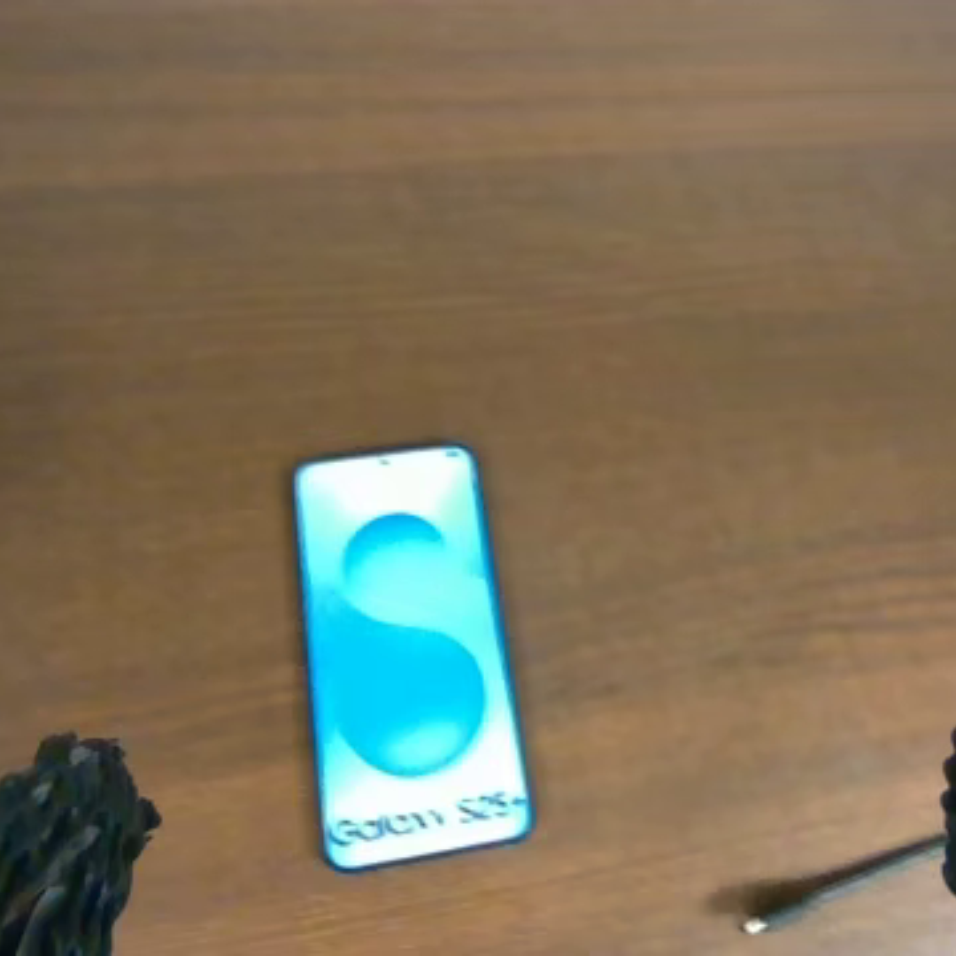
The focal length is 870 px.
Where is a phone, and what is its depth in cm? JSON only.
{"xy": [415, 702], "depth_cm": 32.2}
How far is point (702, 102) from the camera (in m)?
0.472
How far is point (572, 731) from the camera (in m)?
0.331
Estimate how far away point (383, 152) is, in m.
0.430
